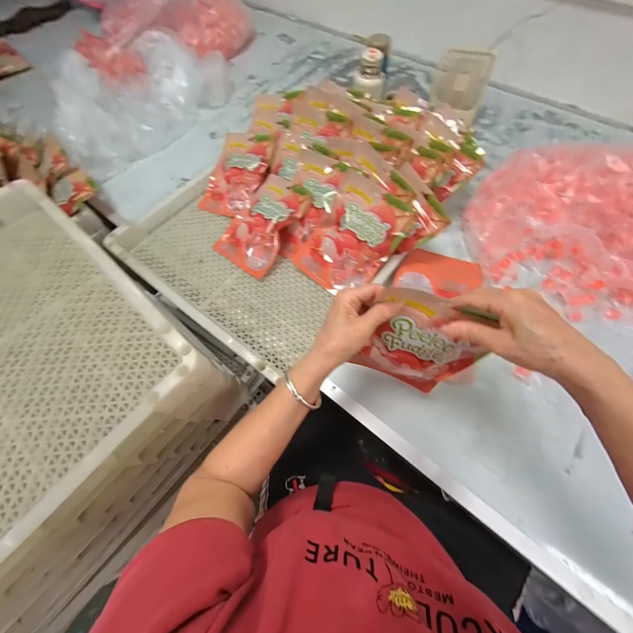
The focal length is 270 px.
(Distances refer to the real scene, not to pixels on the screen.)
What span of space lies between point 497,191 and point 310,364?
590 millimetres

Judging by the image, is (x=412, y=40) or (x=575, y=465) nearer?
(x=575, y=465)

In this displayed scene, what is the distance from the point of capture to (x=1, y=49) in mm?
1056

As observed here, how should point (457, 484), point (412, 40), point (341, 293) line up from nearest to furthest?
point (341, 293) < point (457, 484) < point (412, 40)

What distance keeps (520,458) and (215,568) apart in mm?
483

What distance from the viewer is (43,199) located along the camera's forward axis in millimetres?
473

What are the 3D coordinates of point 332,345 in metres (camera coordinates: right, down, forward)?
(0.018, 0.032, 0.300)

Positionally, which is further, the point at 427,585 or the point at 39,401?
the point at 39,401

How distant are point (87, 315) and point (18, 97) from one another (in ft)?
4.166

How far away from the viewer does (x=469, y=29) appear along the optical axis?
0.812 m

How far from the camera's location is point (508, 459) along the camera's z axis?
434 mm

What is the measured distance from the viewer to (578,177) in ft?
1.772

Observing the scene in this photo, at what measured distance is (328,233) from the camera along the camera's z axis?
0.518 metres

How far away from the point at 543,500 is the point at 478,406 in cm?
16.1

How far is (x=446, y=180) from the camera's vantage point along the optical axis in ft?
1.859

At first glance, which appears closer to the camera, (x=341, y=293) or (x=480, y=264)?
(x=341, y=293)

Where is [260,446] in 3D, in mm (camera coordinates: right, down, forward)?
(-65, 150, 308)

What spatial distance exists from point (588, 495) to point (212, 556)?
539 mm

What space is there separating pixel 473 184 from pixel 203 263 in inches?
27.15

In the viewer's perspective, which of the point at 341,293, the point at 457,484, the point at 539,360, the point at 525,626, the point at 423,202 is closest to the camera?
the point at 539,360

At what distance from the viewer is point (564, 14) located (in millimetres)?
912

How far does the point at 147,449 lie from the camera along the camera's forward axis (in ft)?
1.166

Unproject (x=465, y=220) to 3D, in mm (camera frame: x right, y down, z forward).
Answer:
(339, -219, 607)
